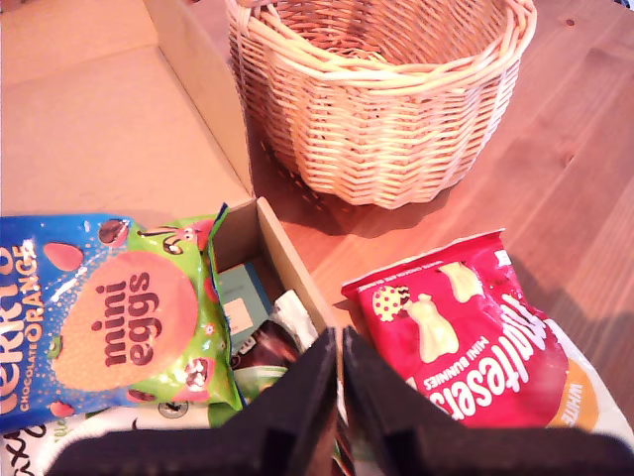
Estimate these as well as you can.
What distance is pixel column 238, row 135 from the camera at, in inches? around 9.2 inches
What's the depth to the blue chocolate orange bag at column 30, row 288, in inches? around 8.1 inches
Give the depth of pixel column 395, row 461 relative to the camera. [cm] around 6.7 centimetres
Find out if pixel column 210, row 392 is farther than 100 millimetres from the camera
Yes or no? yes
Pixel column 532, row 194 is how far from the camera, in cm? around 35.2 centimetres
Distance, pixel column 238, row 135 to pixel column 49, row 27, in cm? around 21.9 centimetres
